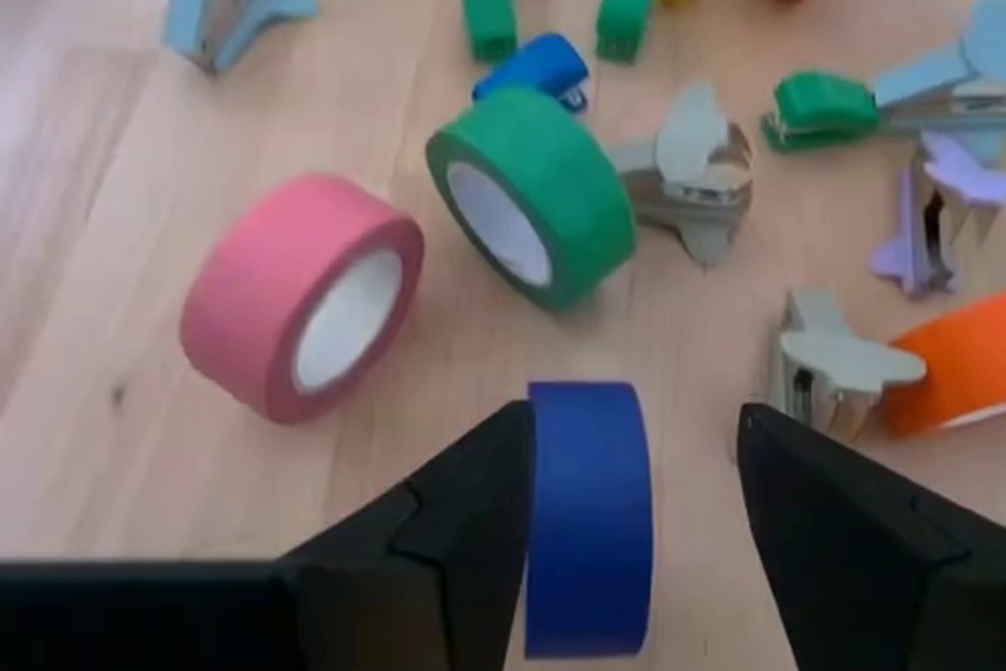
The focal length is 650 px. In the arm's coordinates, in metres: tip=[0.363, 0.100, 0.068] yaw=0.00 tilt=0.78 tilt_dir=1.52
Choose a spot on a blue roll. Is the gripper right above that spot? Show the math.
Blue roll: at (593, 491)
Spot straight below the gripper: (627, 469)
Offset right in the picture ≈ -0.007 m
Offset up in the picture ≈ -0.005 m
Picture right, in the arm's axes = (cos(yaw), sin(yaw)) = (cos(0.00), sin(0.00)) = (1.000, 0.000)
Picture up, in the arm's axes = (-sin(yaw), cos(yaw)) = (0.000, 1.000)
Move = offset right × picture right + offset up × picture up = -0.007 × (1.000, 0.000) + (-0.005) × (0.000, 1.000) = (-0.007, -0.005) m
New position = tip + move = (0.363, 0.100) + (-0.007, -0.005) = (0.356, 0.095) m
Length of the move = √((-0.007)² + (-0.005)²) = 0.009 m
Lined up (within 0.02 m)? 0.009 < 0.02, so yes
